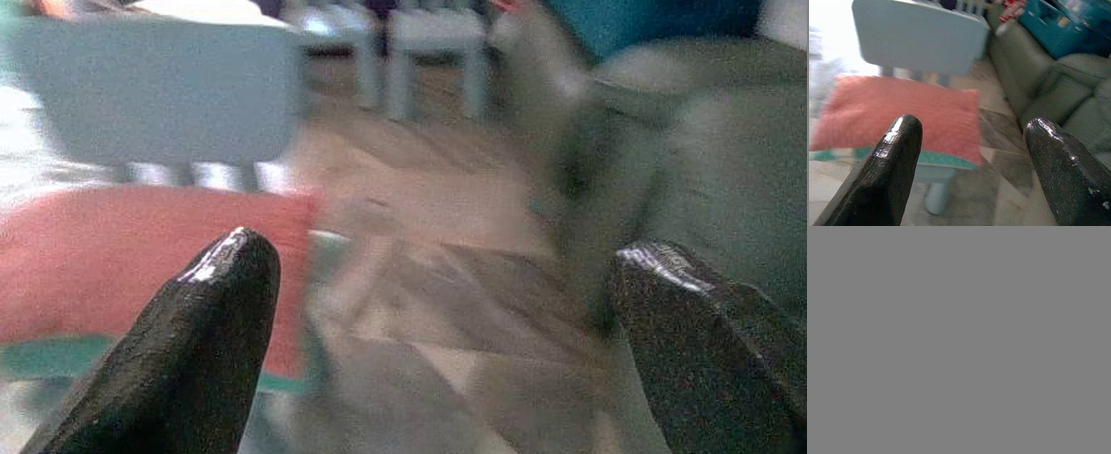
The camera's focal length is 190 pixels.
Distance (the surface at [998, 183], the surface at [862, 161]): 94 centimeters.
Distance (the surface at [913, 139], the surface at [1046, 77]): 97 centimeters.
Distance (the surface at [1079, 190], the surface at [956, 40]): 56 centimeters.
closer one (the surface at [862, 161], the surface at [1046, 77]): The surface at [862, 161].
